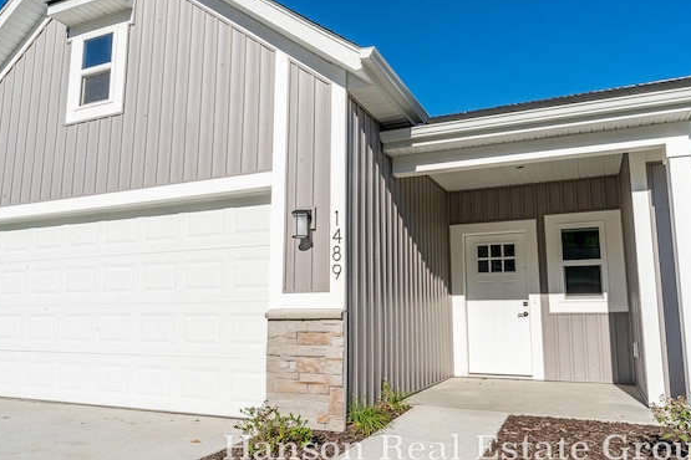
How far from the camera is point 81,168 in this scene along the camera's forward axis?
19.4 ft

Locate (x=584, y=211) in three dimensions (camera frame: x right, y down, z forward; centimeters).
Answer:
(328, -25, 670)

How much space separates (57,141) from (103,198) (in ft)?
3.85

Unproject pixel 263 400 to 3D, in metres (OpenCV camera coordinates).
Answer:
(-0.78, 1.62, 4.69)

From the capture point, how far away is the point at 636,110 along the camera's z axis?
14.2 feet

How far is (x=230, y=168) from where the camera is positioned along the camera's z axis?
16.4ft

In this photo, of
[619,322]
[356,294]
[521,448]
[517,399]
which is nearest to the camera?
[521,448]

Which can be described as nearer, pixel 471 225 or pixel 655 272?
pixel 655 272

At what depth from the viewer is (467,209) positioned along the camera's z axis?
744 cm

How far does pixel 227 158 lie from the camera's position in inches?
198

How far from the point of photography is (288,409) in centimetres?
427

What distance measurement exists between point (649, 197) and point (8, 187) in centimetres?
746

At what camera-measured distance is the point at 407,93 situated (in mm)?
5007

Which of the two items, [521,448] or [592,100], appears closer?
[521,448]

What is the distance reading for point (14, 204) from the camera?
248 inches

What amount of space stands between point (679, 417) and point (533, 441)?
998 millimetres

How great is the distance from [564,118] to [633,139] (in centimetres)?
66

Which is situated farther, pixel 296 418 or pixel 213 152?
pixel 213 152

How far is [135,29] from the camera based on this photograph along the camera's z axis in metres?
5.92

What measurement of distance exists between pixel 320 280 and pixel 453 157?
6.67 ft

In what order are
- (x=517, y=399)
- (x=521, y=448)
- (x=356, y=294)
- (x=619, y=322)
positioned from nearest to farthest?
(x=521, y=448) → (x=356, y=294) → (x=517, y=399) → (x=619, y=322)

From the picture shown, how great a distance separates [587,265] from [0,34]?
837 centimetres

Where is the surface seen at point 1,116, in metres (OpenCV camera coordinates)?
(-4.55, -1.51, 6.72)
